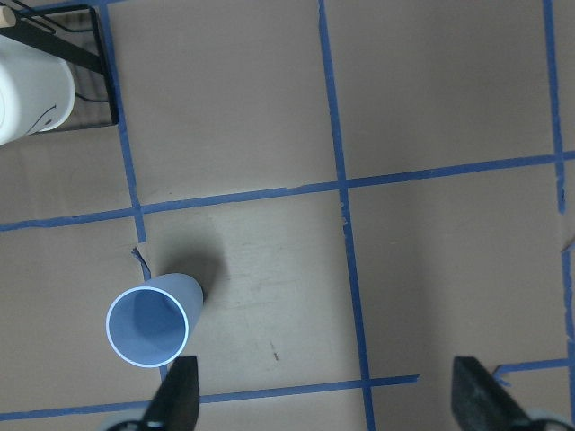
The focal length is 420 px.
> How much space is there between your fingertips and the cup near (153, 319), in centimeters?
The gap between the jaw tips and the cup near (153, 319) is about 35.5 cm.
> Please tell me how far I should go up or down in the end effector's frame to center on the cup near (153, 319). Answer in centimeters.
For the arm to point straight at the cup near (153, 319), its up/down shift in the end effector's frame is 9.2 cm down.
